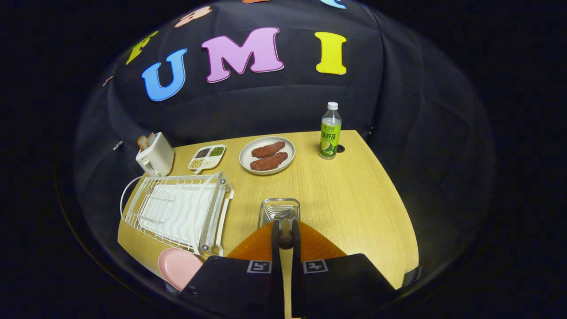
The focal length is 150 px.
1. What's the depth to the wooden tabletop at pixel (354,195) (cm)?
35.3 cm.
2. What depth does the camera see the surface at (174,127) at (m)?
0.589 m.
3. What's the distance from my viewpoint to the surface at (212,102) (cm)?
55.1 cm.
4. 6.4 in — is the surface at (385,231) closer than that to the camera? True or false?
False.
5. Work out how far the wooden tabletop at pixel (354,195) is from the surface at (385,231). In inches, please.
5.7 in.
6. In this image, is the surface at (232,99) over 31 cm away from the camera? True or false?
True.
